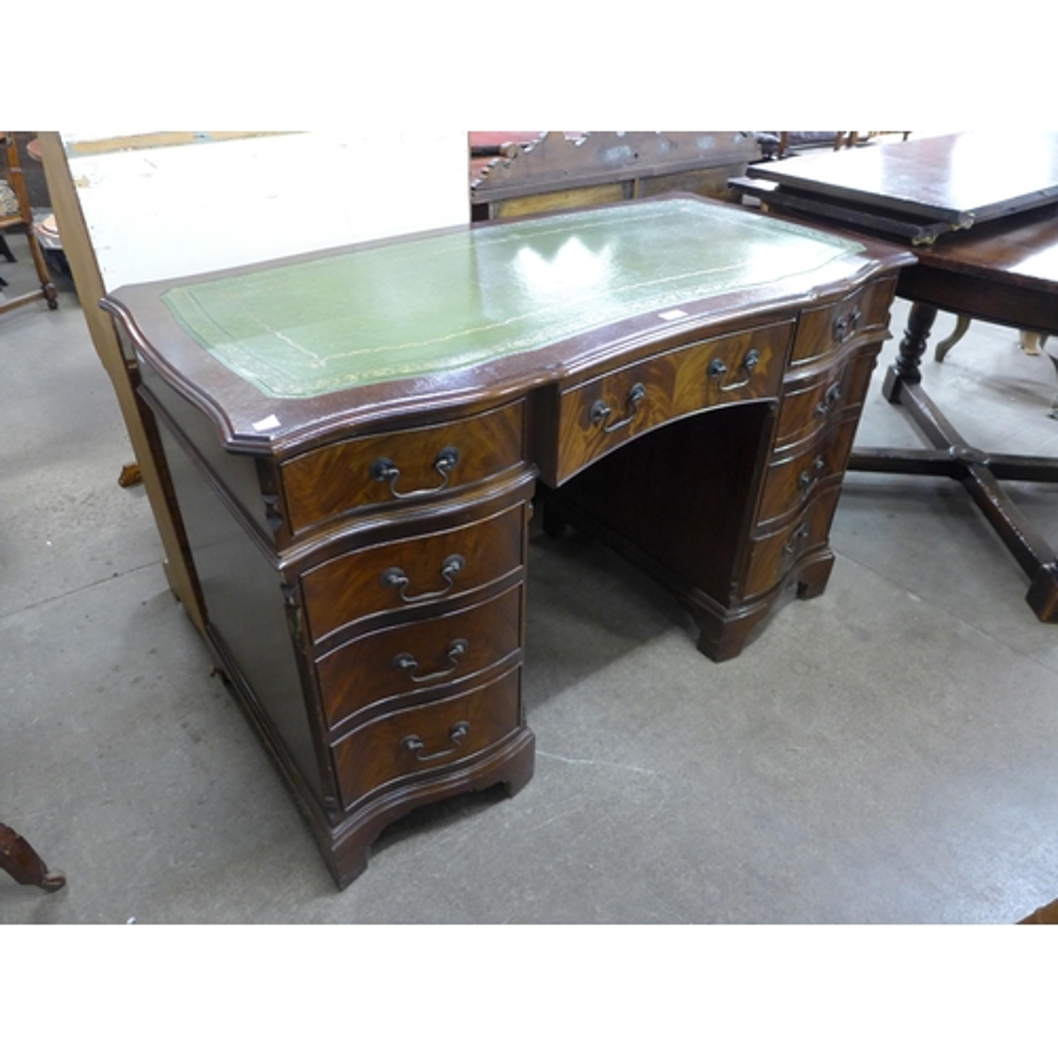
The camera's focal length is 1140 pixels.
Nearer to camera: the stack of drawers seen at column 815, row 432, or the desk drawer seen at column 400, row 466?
It's the desk drawer.
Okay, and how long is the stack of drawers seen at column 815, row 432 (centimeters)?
Roughly 56.2cm at its longest.
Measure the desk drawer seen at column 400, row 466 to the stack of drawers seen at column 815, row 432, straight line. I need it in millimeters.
Roughly 896mm.
